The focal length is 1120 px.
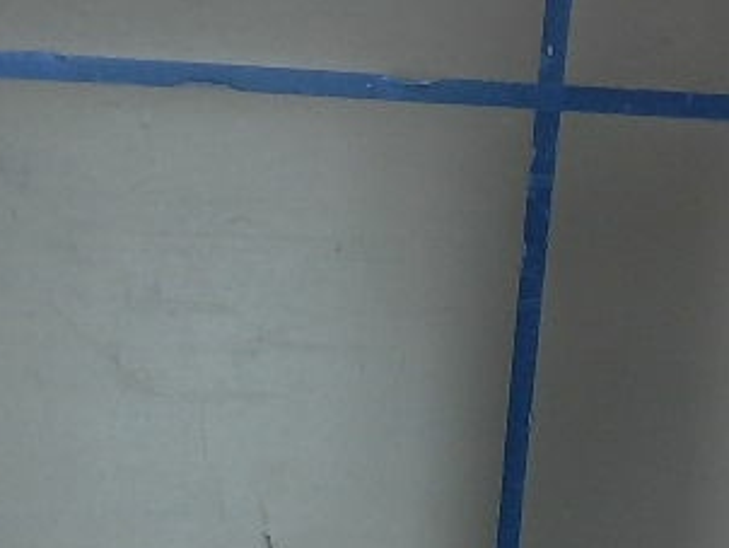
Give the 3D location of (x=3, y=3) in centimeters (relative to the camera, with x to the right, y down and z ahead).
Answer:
(-13.7, -10.2, 43.8)

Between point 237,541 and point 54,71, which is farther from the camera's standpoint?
point 237,541

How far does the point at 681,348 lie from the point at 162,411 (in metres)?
0.22

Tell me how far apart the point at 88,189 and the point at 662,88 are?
0.23m

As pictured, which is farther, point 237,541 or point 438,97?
point 237,541

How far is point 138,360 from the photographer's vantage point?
0.46 metres

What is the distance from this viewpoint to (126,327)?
460mm

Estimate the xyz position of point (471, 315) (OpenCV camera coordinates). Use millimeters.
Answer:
(44, 17, 453)

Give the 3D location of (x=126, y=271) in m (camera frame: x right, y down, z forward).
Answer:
(-0.096, -0.001, 0.455)

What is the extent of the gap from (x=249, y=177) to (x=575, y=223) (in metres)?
0.13

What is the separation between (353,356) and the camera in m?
0.46

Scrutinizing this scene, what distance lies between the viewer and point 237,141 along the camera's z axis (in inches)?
17.49

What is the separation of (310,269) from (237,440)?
0.08 m

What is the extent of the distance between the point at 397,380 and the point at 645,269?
110 mm

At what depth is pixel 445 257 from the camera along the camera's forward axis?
44.9 cm

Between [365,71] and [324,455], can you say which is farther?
[324,455]

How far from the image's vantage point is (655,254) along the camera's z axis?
0.45m

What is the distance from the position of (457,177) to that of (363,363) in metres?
0.09

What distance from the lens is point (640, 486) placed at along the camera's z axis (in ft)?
1.52

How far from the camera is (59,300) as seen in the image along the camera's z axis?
1.504ft

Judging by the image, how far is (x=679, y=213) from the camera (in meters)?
0.44
